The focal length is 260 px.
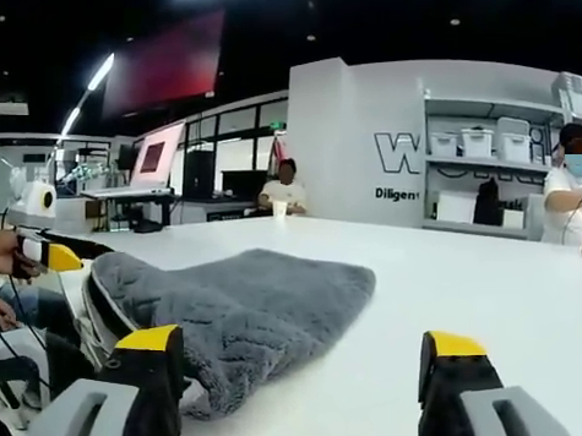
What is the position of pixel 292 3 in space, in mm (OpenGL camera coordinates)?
(3, 2110, -1892)

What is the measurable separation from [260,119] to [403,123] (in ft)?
8.313

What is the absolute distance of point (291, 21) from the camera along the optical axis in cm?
219.6

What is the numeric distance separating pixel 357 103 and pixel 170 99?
2.667 m

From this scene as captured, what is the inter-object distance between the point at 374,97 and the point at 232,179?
2485 millimetres

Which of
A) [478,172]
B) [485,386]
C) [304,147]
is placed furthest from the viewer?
[304,147]

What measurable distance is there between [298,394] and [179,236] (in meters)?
0.625

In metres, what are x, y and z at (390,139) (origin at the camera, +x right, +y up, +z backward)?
(1.146, 0.913, -2.744)

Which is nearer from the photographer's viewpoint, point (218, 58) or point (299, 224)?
point (218, 58)

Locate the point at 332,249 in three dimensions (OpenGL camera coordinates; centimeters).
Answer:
(10.3, -7.8, -63.5)

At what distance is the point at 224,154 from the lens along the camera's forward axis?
473.8 centimetres

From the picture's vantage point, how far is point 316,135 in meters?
3.030

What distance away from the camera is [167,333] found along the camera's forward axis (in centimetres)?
9.5

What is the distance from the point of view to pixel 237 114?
4547 millimetres

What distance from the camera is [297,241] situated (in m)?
0.712

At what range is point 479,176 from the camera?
2215 mm

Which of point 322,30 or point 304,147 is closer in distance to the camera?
point 322,30

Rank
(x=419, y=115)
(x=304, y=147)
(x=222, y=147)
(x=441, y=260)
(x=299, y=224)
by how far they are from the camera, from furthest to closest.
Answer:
(x=222, y=147), (x=304, y=147), (x=419, y=115), (x=299, y=224), (x=441, y=260)

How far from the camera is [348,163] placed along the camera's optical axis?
2963 mm

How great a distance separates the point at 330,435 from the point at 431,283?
347 millimetres

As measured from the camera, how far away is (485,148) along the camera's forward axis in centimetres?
167.8

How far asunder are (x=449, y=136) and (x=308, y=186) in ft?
5.673
